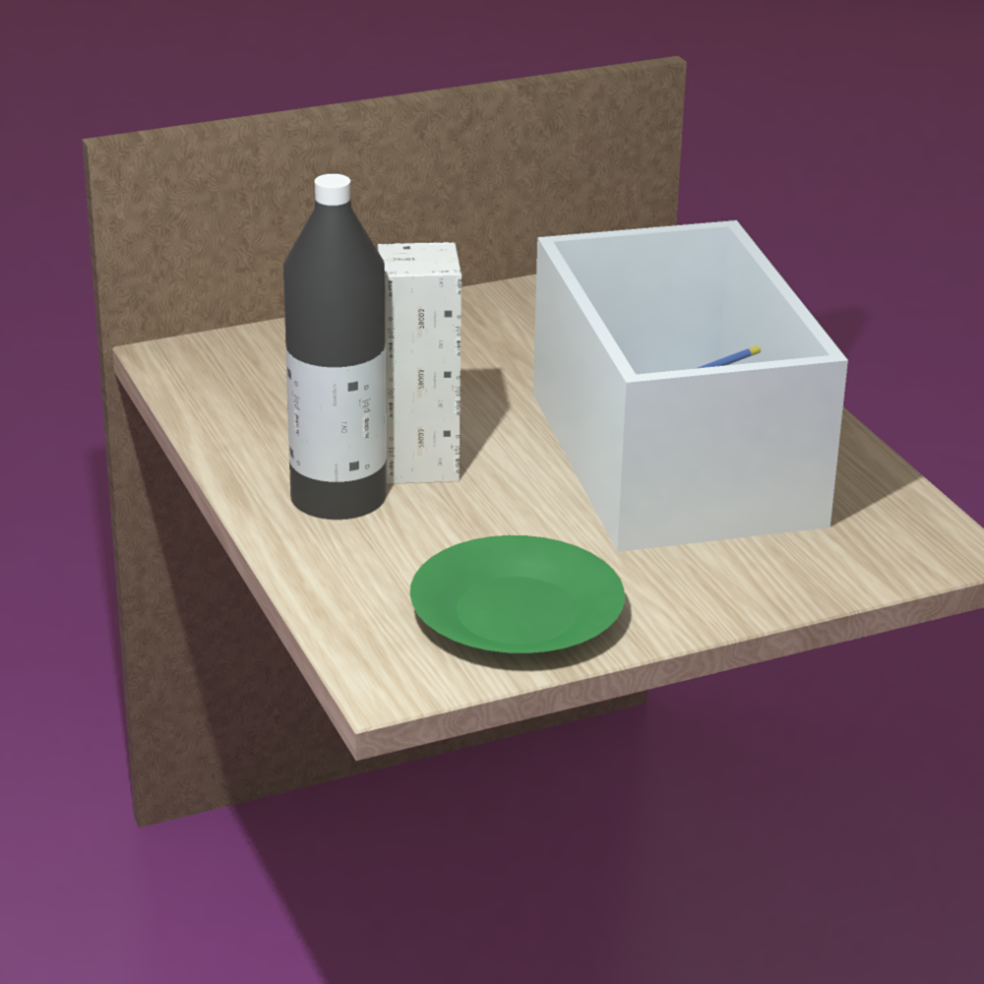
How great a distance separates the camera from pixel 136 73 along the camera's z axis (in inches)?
188.94

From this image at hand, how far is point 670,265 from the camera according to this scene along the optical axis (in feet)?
7.491

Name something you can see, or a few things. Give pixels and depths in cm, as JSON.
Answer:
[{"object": "bottle", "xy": [336, 360], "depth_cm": 204.0}, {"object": "box", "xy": [422, 361], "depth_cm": 211.7}]

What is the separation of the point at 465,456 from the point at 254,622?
51.7 cm

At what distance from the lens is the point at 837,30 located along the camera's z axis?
508.9 centimetres

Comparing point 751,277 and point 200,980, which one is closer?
point 751,277

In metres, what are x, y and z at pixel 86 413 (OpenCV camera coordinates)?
(-0.615, -0.119, 3.566)

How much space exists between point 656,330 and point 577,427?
0.626 feet

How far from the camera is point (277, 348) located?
240.9 centimetres

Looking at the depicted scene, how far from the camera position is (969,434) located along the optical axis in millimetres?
3558

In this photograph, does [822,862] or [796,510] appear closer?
[796,510]

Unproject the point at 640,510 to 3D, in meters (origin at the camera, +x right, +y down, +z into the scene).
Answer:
(0.130, 0.016, 2.067)

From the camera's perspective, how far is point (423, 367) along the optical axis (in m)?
2.120

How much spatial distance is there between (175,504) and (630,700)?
2.294ft

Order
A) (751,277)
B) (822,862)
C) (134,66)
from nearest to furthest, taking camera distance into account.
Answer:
1. (751,277)
2. (822,862)
3. (134,66)

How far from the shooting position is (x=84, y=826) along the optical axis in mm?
2722

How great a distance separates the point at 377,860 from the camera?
105.43 inches

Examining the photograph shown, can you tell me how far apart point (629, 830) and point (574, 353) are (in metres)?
0.778
